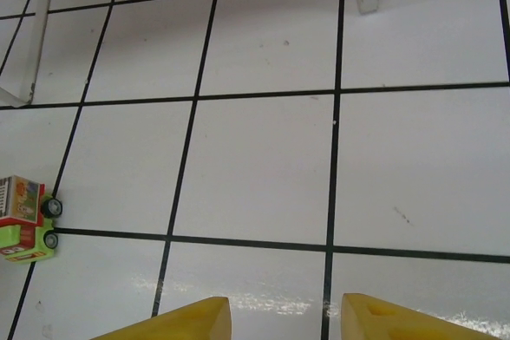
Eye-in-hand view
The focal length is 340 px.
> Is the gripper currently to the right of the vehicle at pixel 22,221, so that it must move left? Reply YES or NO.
YES
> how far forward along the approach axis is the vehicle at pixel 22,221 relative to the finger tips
around 4.4 in
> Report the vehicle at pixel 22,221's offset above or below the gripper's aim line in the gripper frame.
down 1.6 in
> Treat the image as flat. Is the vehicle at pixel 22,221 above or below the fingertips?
above
